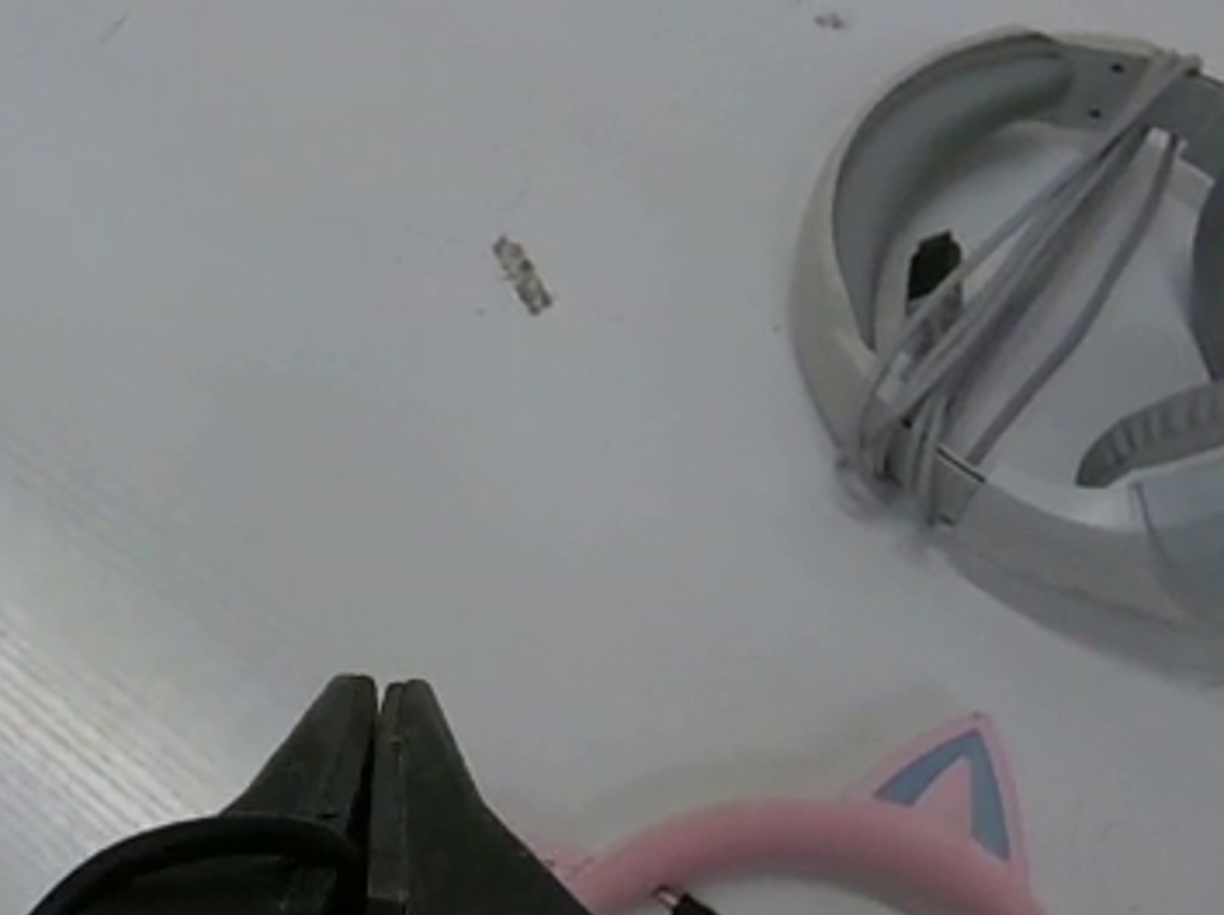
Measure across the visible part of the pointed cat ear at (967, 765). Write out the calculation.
Physical size ≈ 3.3 cm
Edges: (942, 822), (989, 718)
Size in the image = √((989 - 942)² + (822 - 718)²) = 114 px
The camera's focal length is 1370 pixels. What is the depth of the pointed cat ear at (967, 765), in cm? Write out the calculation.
Depth = focal length · physical size / size in the image = 1370 · 3.3 / 114 = 39.7 cm
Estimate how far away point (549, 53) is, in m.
0.494
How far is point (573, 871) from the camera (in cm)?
36.4
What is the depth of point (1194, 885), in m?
0.398
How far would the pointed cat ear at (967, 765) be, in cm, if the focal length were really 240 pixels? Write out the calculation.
Depth = focal length · physical size / size in the image = 240 · 3.3 / 114 = 6.9 cm
